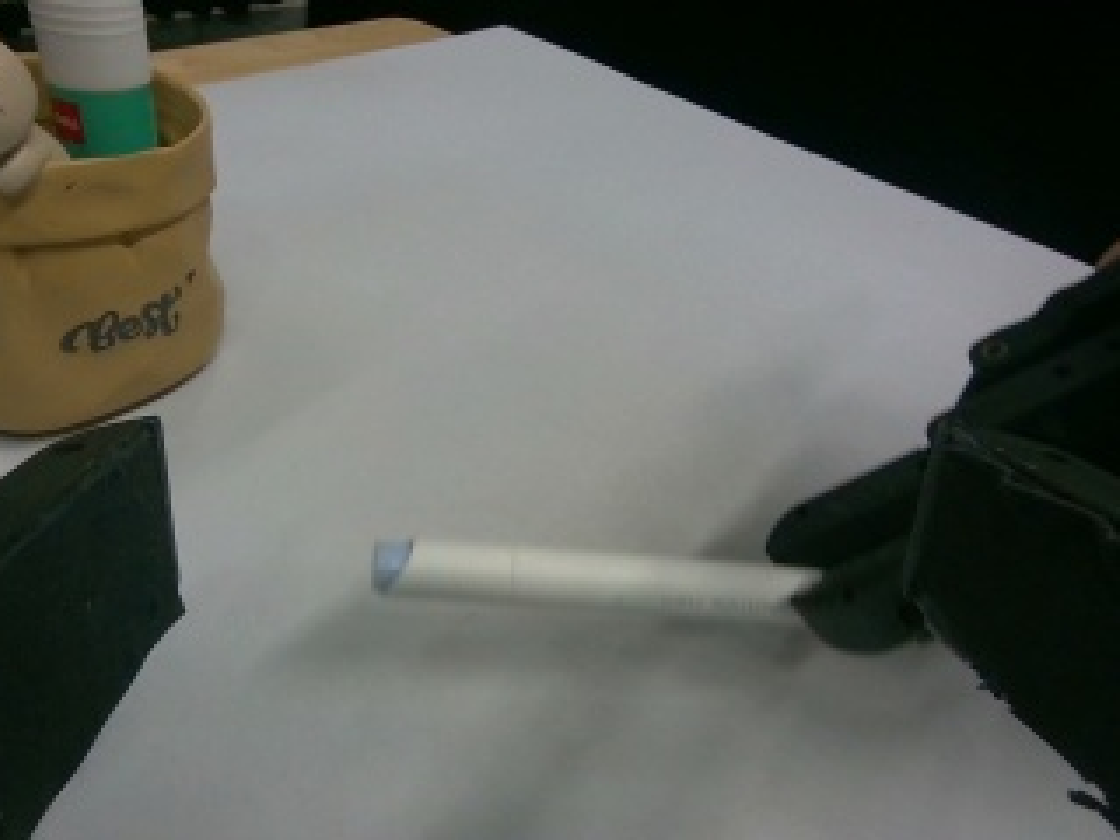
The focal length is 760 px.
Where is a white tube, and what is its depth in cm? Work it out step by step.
Location: (421, 568)
Endpoints: (376, 566), (799, 594)
Apparent span = √((799 - 376)² + (594 - 566)²) = 424 px
Actual span ≈ 9.2 cm
Distance from the camera = focal length × actual span / apparent span = 760 × 9.2 / 424 = 16.5 cm
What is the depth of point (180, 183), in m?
0.191
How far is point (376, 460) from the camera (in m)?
0.225
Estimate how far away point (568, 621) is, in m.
0.194
